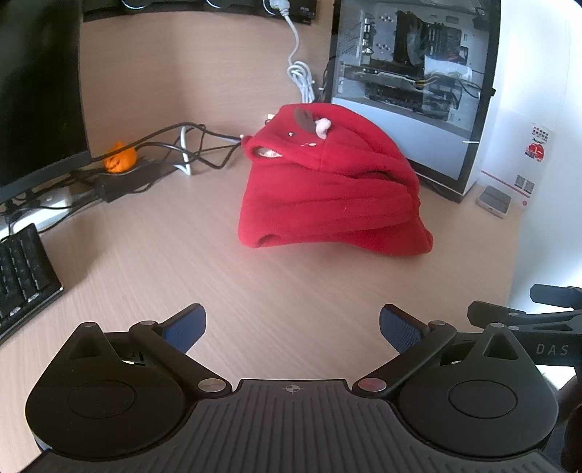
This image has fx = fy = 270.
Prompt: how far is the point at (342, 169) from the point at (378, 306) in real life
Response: 16.2 cm.

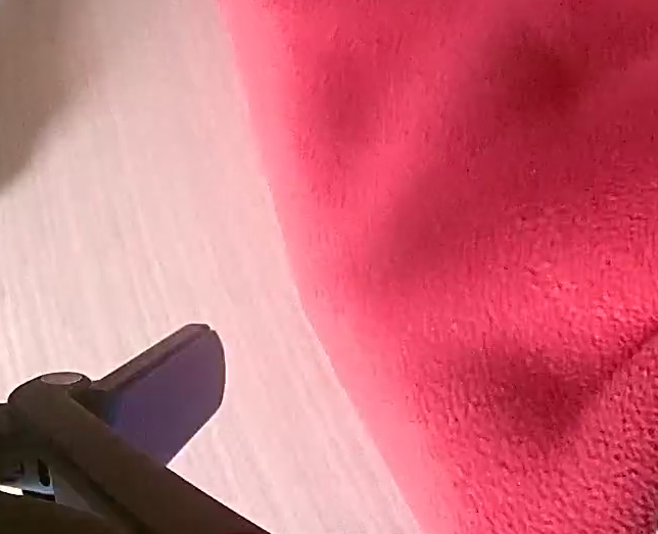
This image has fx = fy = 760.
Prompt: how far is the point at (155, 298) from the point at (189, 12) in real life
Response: 15.0 cm.

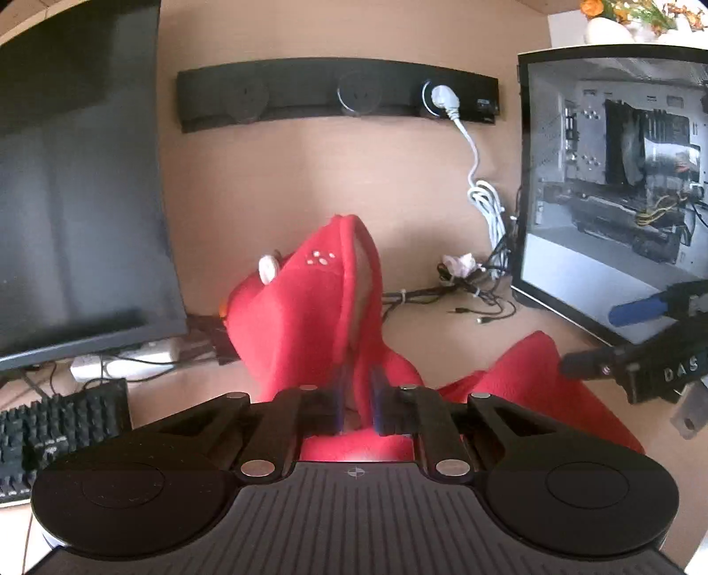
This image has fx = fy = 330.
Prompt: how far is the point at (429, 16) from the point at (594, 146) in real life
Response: 30.0 cm.

